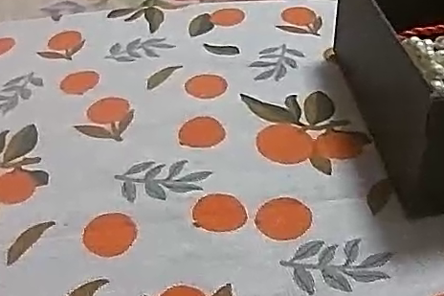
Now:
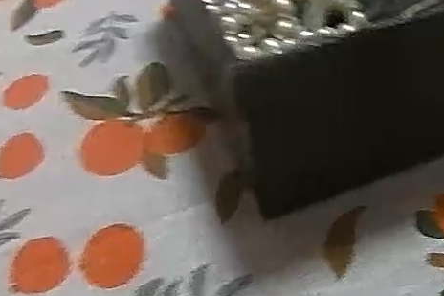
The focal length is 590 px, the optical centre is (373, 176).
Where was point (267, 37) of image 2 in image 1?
hidden
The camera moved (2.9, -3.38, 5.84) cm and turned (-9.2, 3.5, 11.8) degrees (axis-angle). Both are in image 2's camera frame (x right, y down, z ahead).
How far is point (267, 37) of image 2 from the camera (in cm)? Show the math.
Match in image 1: hidden, so can't triangulate
Depth by eye ≈ 18.6 cm
